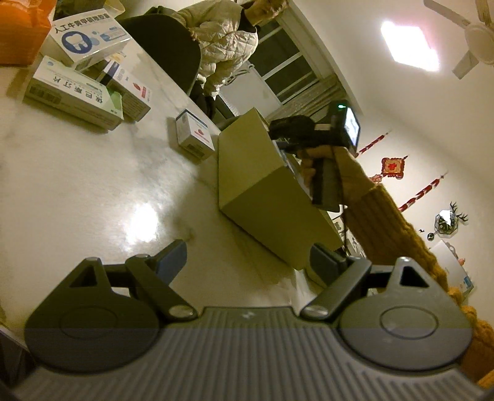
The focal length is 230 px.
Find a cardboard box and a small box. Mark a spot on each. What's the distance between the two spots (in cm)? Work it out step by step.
Cardboard box: at (262, 185), depth: about 31.0 cm
Small box: at (195, 135), depth: about 34.3 cm
Difference in the image plane: about 12.9 cm
Depth difference = 34.3 - 31.0 = 3.3 cm
Distance = sqrt(difference in the image plane^2 + depth difference^2) = sqrt(12.9^2 + 3.3^2) = 13.3 cm
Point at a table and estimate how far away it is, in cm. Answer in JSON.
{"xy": [77, 185], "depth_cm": 14.4}
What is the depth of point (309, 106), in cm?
467.5
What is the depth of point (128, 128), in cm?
24.7
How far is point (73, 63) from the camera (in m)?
0.155
